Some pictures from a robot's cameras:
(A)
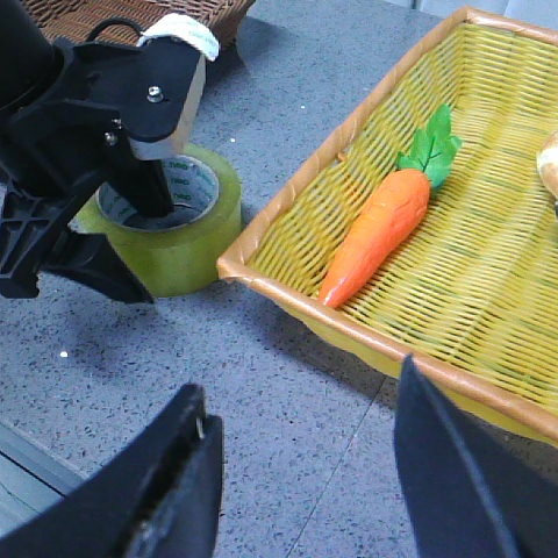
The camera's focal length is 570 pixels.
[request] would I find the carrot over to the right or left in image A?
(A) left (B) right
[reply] B
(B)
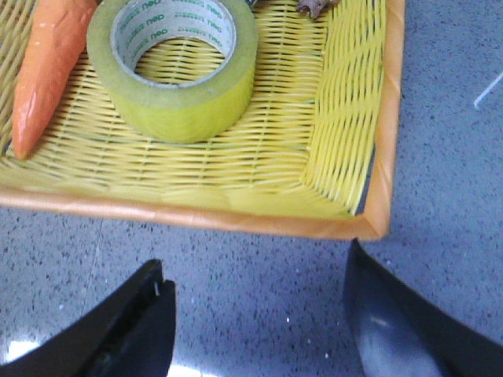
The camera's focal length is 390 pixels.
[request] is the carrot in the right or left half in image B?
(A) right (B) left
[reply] B
